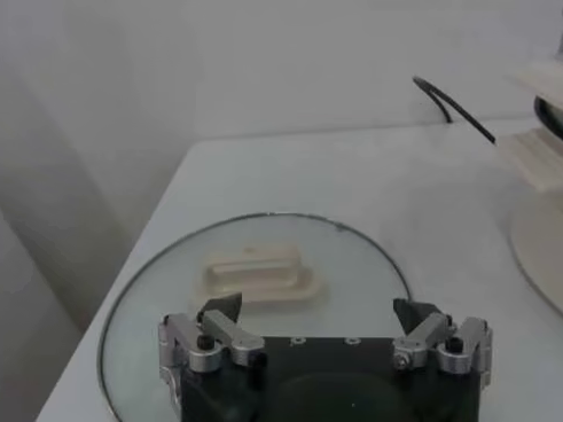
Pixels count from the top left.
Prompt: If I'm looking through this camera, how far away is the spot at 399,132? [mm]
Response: Roughly 636 millimetres from the viewpoint.

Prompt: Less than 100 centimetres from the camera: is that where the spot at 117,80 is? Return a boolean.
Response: True

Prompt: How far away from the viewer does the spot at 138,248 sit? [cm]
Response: 45.4 centimetres.

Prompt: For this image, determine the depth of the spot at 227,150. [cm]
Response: The spot at 227,150 sits about 63.7 centimetres away.

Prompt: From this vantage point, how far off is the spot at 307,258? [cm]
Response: I'd estimate 40.3 centimetres.

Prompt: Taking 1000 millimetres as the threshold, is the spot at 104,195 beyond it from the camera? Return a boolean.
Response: False

